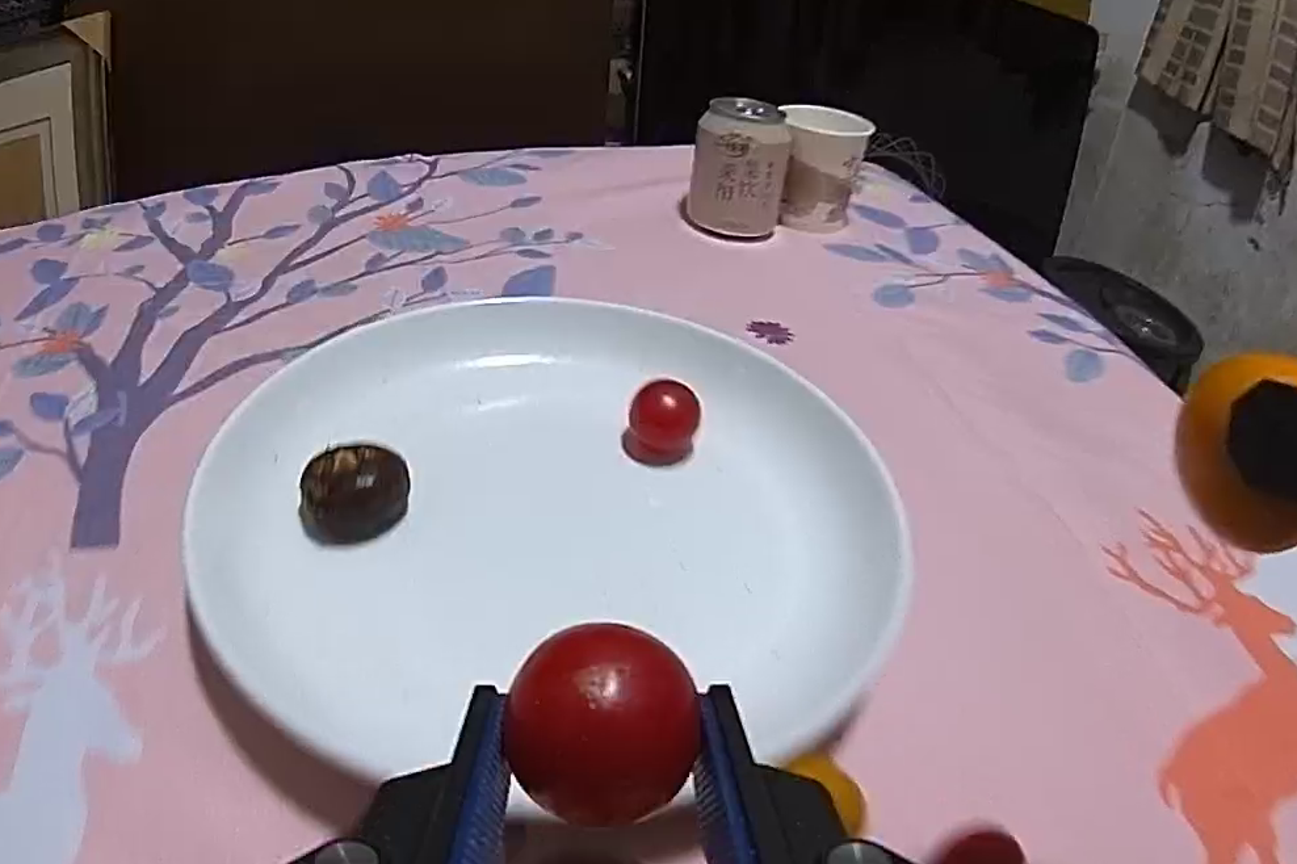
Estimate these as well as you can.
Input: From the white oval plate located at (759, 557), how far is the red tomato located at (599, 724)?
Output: My estimate is 20.5 centimeters.
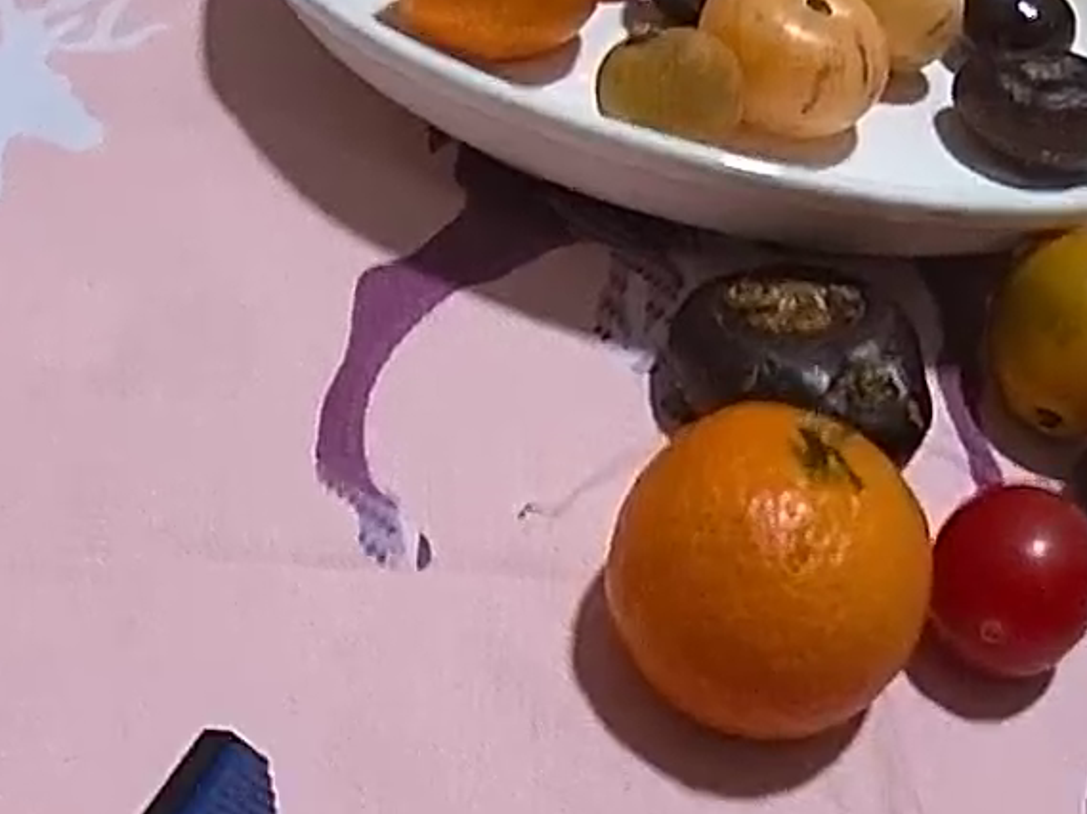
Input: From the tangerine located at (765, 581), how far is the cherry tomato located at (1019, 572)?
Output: My estimate is 4.4 centimeters.
